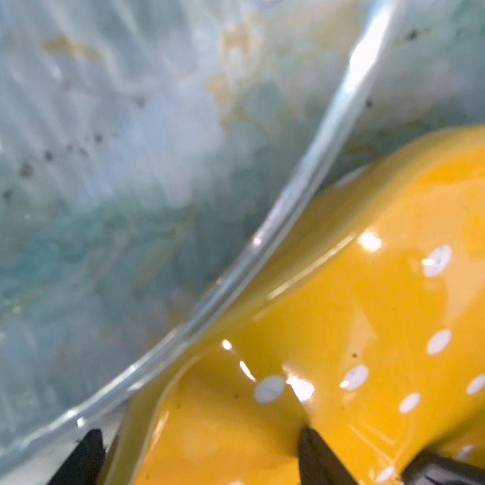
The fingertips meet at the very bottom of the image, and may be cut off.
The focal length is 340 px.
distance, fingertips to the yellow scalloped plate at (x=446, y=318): 3.0 inches
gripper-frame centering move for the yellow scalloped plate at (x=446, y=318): right: 2.8 inches and up: 1.2 inches
